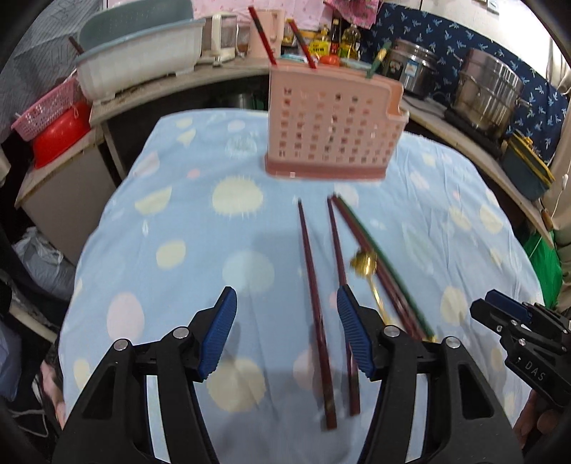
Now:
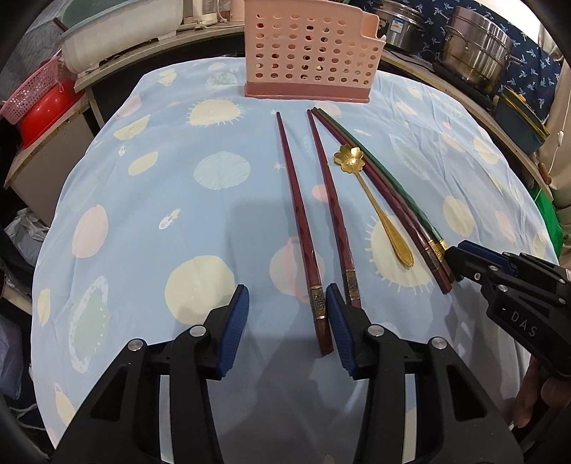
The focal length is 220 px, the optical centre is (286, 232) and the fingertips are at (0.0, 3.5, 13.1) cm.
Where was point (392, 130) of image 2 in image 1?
[405, 216]
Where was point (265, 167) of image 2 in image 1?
[288, 270]
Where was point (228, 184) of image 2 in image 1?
[255, 289]
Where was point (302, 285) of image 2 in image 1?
[317, 383]
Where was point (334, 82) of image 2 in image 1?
[354, 163]
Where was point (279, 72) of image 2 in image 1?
[301, 152]
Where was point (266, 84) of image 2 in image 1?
[288, 164]
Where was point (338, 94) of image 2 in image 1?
[357, 173]
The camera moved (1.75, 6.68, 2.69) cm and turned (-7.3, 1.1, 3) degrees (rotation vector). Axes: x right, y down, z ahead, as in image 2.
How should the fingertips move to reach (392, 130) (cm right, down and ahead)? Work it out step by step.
Match in image 1: (405, 216)
Lens distortion: too large to triangulate
Depth ≈ 23.4 cm
Right of the camera ≈ 13.5 cm
Down from the camera ≈ -12.9 cm
From the fingertips = (right, down, depth) - fingertips = (13.5, -12.9, 23.4) - (0.0, 3.5, 13.1) = (13.5, -16.4, 10.3) cm
Between the fingers? no
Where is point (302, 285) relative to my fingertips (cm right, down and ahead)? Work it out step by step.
Match in image 1: (317, 383)
Lens distortion: too large to triangulate
Depth ≈ 12.9 cm
Right of the camera = (x - centre x) × depth / focal length = (302 - 286) × 12.9 / 220 = 0.9 cm
Down from the camera = (y - centre y) × depth / focal length = (285 - 232) × 12.9 / 220 = 3.1 cm
From the fingertips = (right, down, depth) - fingertips = (0.9, 3.1, 12.9) - (0.0, 3.5, 13.1) = (0.9, -0.4, -0.2) cm
Between the fingers? yes
